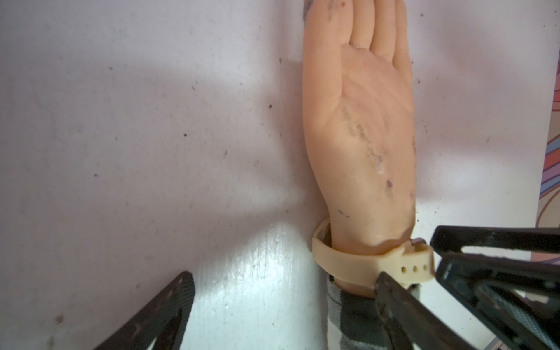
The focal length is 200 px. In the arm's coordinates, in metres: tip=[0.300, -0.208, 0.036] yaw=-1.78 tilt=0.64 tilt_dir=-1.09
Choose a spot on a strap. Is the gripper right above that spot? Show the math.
Strap: at (407, 263)
Spot straight below the gripper: (261, 261)
Error right in the image ≈ 0.065 m
Error up in the image ≈ 0.004 m
Image right, in the arm's axes = (cos(yaw), sin(yaw)) = (cos(-1.78), sin(-1.78)) = (-0.208, -0.978)
Image up, in the arm's axes = (-sin(yaw), cos(yaw)) = (0.978, -0.208)
Move = error right × image right + error up × image up = 0.065 × (-0.208, -0.978) + 0.004 × (0.978, -0.208) = (-0.010, -0.064) m
Target = tip + move = (0.300, -0.208) + (-0.010, -0.064) = (0.290, -0.272) m
Length of the move = √((-0.010)² + (-0.064)²) = 0.065 m
Lined up (within 0.02 m)? 0.065 ≥ 0.02, so no
